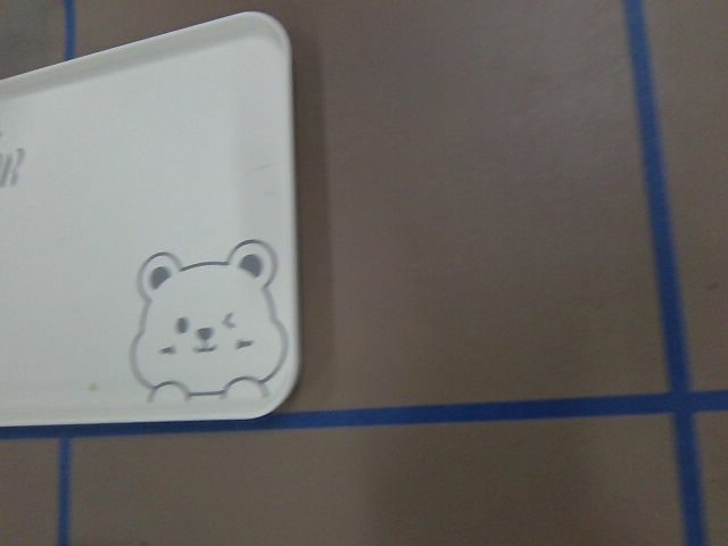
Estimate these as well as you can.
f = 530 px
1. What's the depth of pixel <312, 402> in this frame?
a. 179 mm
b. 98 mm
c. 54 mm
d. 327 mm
d
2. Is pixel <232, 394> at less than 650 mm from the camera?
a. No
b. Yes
b
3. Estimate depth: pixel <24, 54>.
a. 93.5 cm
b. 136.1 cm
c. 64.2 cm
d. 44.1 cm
d
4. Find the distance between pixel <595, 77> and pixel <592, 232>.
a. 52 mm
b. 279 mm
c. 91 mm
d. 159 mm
c
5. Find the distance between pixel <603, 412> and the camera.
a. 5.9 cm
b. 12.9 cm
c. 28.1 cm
c
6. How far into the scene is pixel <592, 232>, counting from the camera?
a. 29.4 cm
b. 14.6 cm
a
